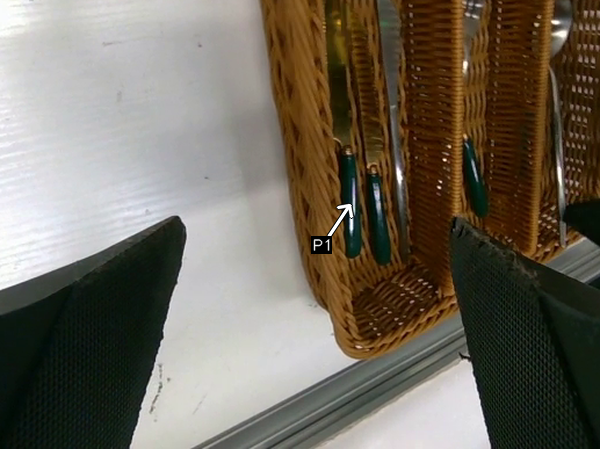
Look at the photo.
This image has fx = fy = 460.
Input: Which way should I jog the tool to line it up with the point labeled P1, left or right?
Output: Should be right.
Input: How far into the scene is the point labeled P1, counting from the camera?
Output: 0.317m or so.
